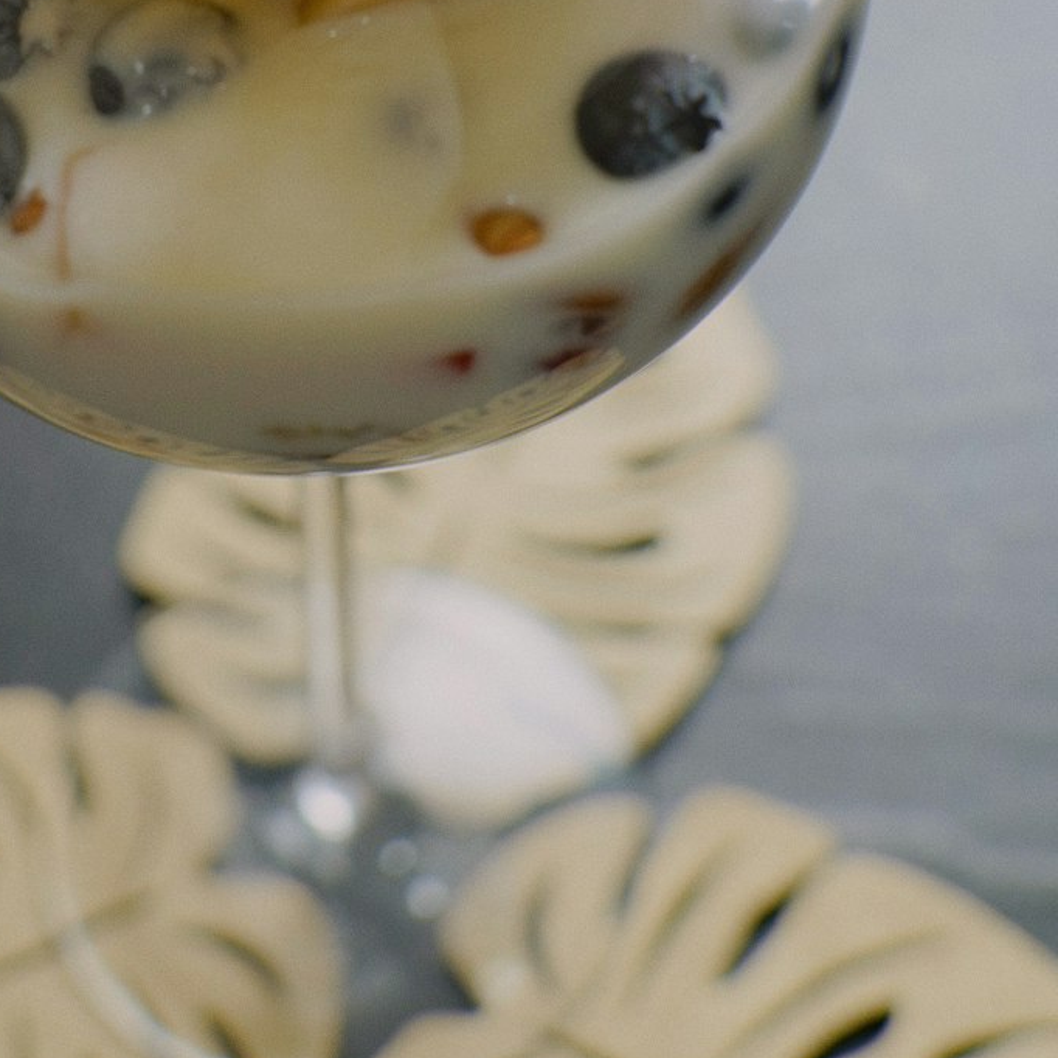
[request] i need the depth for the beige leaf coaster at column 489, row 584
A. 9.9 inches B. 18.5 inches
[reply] B.
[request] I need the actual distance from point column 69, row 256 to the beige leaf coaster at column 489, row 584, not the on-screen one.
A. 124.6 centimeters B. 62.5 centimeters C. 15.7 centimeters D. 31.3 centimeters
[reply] C.
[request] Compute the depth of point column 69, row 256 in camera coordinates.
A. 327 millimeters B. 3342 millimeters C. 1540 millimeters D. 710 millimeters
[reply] A.
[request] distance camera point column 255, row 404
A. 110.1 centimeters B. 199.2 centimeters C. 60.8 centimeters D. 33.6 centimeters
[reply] D.
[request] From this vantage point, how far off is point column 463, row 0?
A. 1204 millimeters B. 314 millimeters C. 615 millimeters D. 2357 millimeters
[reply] B.
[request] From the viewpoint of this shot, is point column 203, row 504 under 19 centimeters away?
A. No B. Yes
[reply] A.
